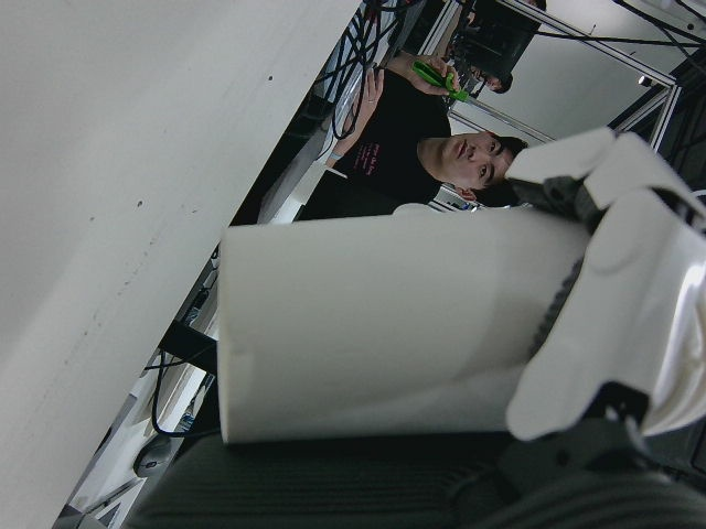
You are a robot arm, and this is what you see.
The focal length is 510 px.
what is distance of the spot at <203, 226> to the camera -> 39.3 cm or so.
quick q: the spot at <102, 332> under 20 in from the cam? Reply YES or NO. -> YES.
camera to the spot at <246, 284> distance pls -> I'd say 11.1 cm.
